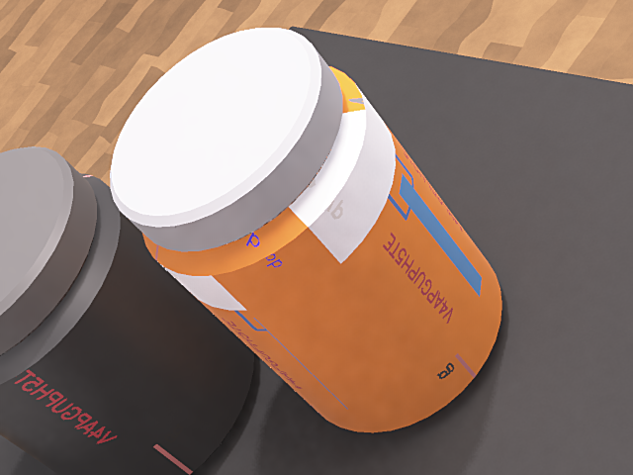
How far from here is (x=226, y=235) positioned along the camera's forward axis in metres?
0.300

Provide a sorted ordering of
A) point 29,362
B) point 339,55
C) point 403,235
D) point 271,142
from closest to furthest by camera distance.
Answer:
point 271,142 → point 403,235 → point 29,362 → point 339,55

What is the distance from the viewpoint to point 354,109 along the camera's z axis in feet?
1.035

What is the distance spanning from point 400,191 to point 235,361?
10.6cm

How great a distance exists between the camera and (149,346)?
1.207 ft

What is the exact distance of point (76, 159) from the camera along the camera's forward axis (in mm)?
2348

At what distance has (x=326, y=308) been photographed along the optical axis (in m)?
0.320

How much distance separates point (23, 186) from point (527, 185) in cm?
16.1

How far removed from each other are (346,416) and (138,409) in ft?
0.210

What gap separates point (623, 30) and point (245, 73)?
1.554m

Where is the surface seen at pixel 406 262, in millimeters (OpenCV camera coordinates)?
(24, 7, 326)

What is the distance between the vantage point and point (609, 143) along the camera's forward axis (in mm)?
393

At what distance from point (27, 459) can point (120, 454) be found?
86mm

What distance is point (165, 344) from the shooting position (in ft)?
1.222

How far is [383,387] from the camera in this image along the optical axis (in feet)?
1.136

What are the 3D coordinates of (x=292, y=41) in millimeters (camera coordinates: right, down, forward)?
(-6, -51, 316)

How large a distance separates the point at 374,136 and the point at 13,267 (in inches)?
4.34

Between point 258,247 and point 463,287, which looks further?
point 463,287

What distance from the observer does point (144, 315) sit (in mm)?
366

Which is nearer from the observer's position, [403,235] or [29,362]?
[403,235]

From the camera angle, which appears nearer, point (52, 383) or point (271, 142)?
point (271, 142)

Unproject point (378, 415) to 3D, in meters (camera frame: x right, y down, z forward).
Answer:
(0.018, 0.052, 0.357)

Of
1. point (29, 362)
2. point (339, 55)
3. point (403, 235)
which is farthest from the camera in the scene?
point (339, 55)
